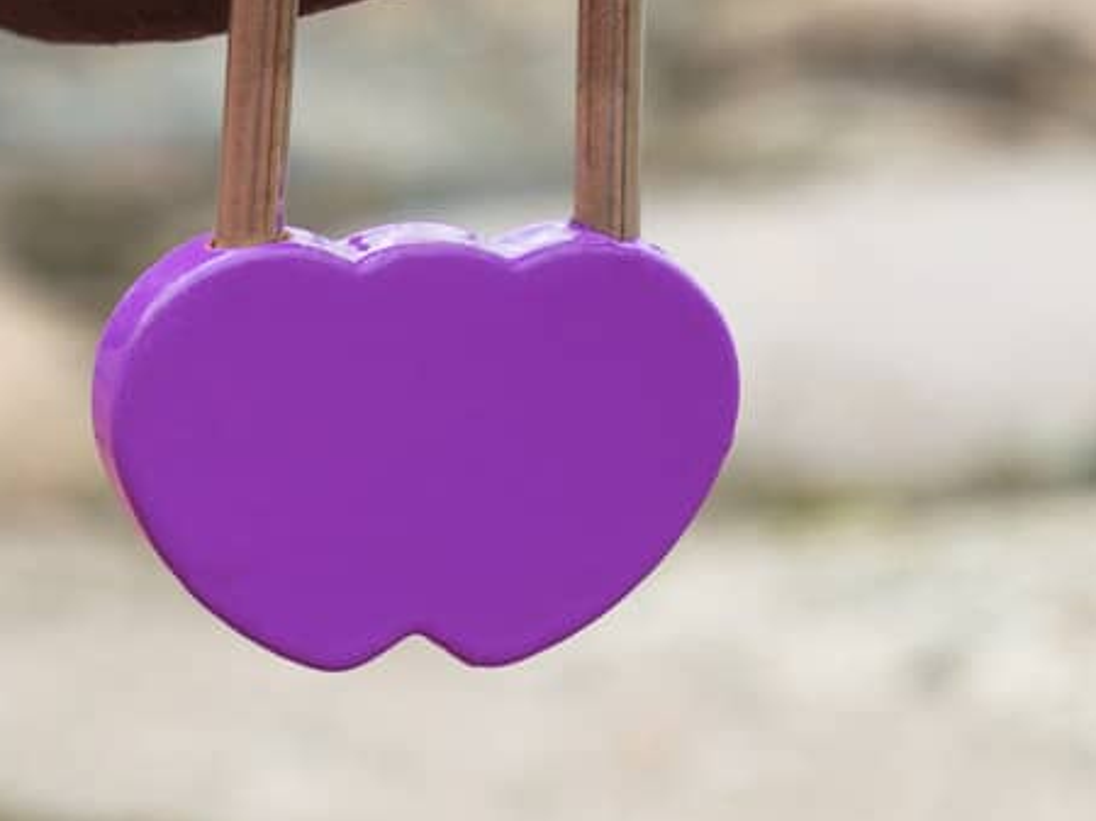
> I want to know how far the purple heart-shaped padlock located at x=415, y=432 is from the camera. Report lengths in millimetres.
roughly 539 mm
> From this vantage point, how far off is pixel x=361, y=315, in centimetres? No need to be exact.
roughly 54 cm
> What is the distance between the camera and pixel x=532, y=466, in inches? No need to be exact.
roughly 21 in
